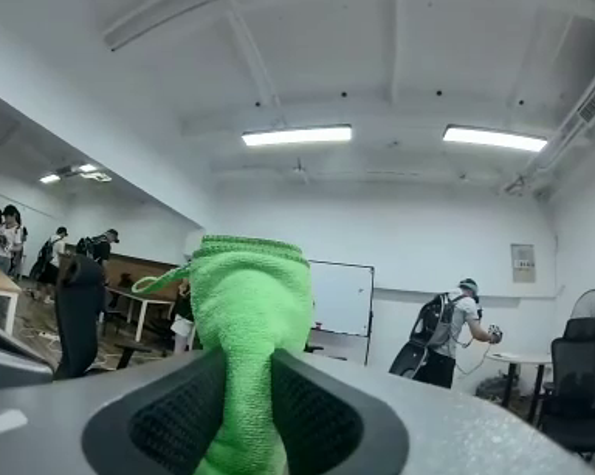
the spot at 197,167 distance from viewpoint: 3.35 meters
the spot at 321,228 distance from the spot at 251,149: 1.56 meters
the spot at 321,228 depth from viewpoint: 3.50 meters
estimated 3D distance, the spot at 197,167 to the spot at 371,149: 2.56 meters
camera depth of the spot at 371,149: 3.03 meters
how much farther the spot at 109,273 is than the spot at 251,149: 0.85 meters
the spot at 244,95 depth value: 2.43 meters
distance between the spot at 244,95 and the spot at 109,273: 4.67 meters
